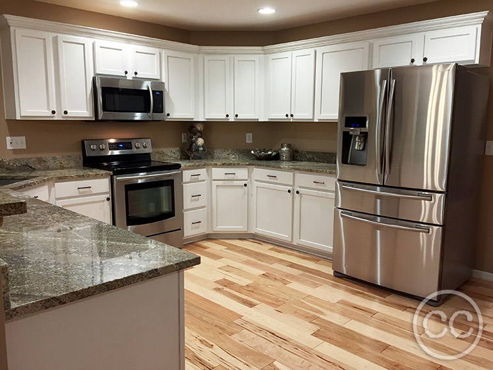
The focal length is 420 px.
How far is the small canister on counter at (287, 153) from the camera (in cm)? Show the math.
Edges: (286, 143), (286, 161)
True size ≈ 20.7 cm
Apparent size = 161 - 143 = 18 px
Depth = focal length * true size / apparent size = 420 * 20.7 / 18 = 483.0 cm
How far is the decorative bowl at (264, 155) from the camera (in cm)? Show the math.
Edges: (250, 154), (278, 154)
True size ≈ 31.7 cm
Apparent size = 278 - 250 = 28 px
Depth = focal length * true size / apparent size = 420 * 31.7 / 28 = 475.5 cm
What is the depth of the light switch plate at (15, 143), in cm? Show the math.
Edges: (6, 143), (26, 143)
True size ≈ 17.4 cm
Apparent size = 26 - 6 = 20 px
Depth = focal length * true size / apparent size = 420 * 17.4 / 20 = 365.4 cm
